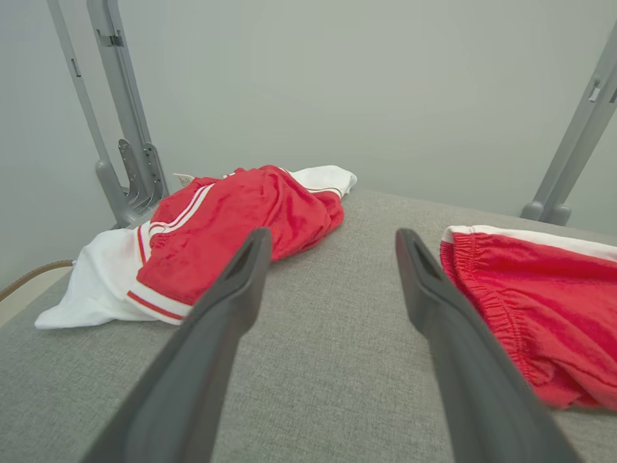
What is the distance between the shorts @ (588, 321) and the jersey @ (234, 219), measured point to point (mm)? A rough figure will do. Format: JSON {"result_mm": 282}
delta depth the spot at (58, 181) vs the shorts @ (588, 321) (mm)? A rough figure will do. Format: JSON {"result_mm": 405}
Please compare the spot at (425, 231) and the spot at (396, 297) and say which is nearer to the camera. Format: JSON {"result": "spot at (396, 297)"}
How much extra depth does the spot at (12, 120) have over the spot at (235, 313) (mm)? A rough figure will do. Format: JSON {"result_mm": 433}
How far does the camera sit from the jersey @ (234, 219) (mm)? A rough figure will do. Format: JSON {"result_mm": 280}
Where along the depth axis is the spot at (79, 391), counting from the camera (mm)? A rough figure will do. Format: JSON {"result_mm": 206}
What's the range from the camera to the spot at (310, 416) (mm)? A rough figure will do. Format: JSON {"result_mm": 191}
